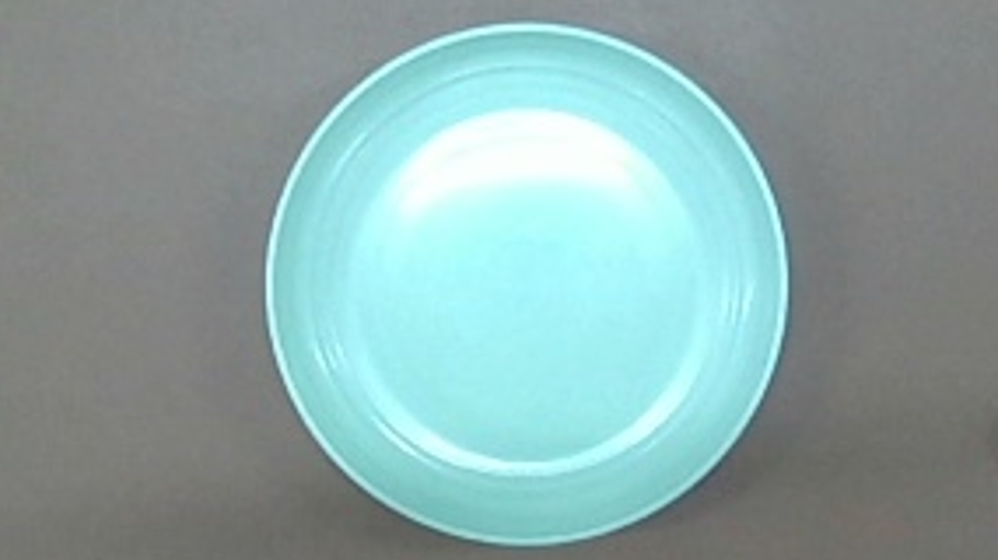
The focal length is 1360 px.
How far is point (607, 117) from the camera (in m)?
0.523
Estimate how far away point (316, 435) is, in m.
0.521
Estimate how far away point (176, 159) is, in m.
0.538
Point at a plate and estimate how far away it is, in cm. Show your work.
Location: (530, 260)
Edges: (267, 285), (786, 285)
Size in pixels = 786 - 267 = 519 px
Real size ~ 19.6 cm
Depth = focal length * real size / size in pixels = 1360 * 19.6 / 519 = 51.4 cm
